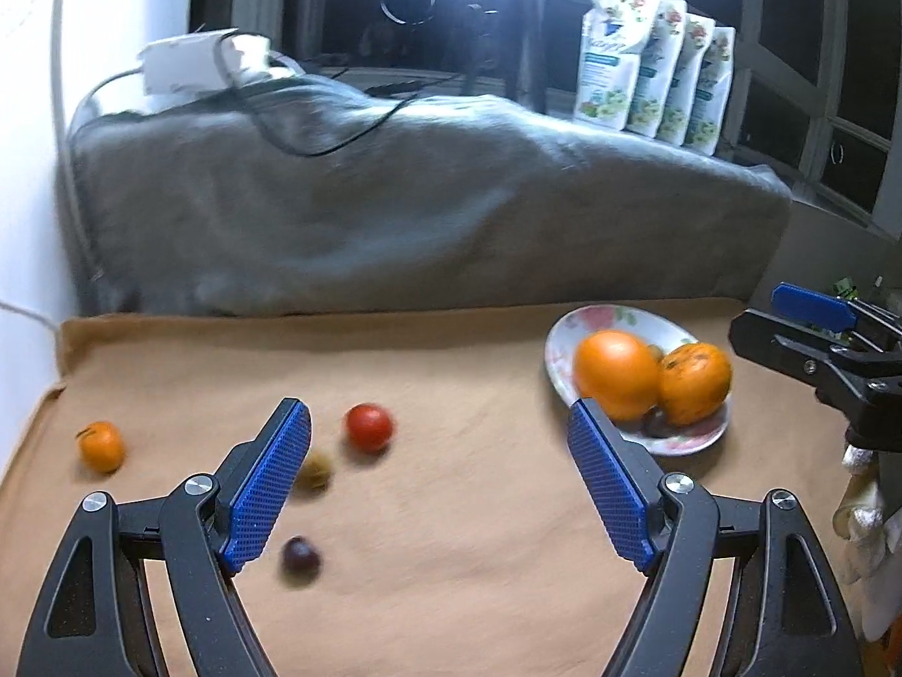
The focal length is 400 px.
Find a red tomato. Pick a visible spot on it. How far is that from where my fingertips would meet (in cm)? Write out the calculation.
Where the fingertips would meet: pixel (438, 401), depth ≈ 13.1 cm
Red tomato: pixel (369, 427), depth ≈ 24.6 cm
Ahead = object depth - fingertip depth = 24.6 - 13.1 = 11.5 cm
Right of the fingertips ≈ -4.4 cm
Down from the fingertips ≈ 4.9 cm
Straight-line distance = √(ahead² + right² + down²) = √(11.5² + (-4.4)² + 4.9²) = 13.3 cm
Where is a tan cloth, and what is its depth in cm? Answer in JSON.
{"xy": [447, 613], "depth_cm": 16.5}
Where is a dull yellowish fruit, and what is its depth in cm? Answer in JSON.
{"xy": [315, 471], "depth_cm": 21.8}
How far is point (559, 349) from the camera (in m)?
0.323
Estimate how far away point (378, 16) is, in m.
0.862
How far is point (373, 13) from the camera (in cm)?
85.3
